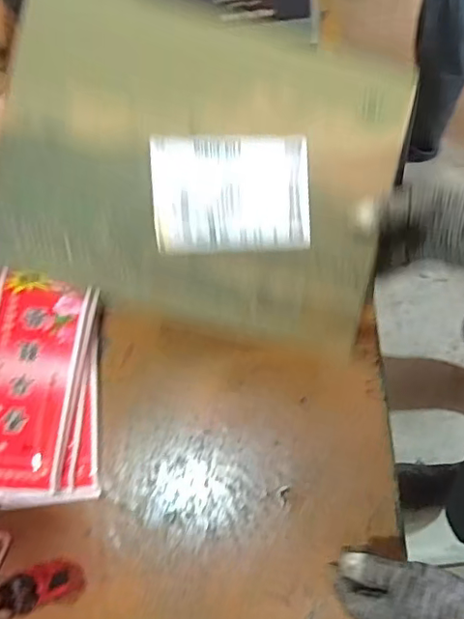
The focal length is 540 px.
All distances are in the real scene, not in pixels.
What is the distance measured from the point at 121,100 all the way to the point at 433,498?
1155 mm

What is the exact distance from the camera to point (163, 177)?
48.2 cm

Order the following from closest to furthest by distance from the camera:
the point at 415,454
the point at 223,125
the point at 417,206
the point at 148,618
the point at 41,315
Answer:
1. the point at 417,206
2. the point at 223,125
3. the point at 148,618
4. the point at 41,315
5. the point at 415,454

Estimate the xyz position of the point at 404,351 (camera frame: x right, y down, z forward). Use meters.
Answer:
(0.492, 0.120, 1.444)

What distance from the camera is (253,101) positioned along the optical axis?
1.555 ft

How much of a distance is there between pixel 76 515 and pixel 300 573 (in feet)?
0.94

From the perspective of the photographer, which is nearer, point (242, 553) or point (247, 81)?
point (247, 81)

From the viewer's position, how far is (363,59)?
2061 millimetres

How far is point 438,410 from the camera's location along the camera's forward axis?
137.9 cm

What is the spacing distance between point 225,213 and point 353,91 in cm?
15.3

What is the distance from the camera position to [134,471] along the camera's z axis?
720mm

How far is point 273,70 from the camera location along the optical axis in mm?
477

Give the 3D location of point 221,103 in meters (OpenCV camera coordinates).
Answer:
(-0.001, -0.169, 0.474)

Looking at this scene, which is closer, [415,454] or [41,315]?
[41,315]

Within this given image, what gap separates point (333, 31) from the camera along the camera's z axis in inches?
78.35

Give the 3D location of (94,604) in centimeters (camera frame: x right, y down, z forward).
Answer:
(-15.4, 35.3, 67.2)

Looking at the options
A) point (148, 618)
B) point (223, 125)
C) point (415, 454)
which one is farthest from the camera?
point (415, 454)

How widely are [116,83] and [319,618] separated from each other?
0.61 m

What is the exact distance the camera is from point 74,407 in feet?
2.42

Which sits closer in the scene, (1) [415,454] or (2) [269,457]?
(2) [269,457]

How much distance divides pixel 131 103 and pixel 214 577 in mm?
532

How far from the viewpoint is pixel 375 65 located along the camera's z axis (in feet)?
6.82

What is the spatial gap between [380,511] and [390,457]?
7.0cm
